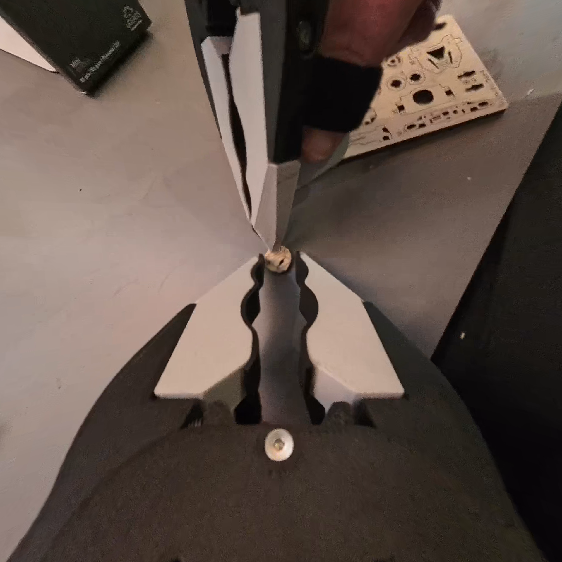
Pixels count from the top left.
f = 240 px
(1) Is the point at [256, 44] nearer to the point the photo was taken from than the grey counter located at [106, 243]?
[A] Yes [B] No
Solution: A
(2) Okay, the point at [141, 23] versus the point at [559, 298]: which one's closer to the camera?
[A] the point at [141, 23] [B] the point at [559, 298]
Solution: B
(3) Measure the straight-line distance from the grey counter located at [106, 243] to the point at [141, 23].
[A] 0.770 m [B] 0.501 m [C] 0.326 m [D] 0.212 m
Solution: D
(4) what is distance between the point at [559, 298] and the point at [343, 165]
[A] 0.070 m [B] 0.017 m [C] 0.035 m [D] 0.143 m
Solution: D
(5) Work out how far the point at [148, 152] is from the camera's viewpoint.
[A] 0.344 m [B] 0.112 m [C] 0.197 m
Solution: C
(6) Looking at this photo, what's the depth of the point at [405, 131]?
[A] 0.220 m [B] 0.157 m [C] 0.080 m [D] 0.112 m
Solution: B
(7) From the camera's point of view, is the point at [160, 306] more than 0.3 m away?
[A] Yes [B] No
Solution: B
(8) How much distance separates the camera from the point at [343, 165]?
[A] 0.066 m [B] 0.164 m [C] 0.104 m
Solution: B
